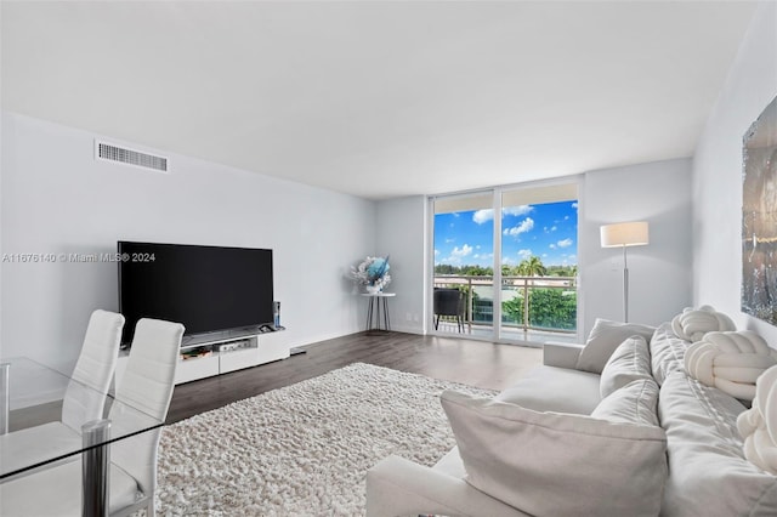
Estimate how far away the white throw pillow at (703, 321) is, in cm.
196.2
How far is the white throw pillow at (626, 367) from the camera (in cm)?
187.8
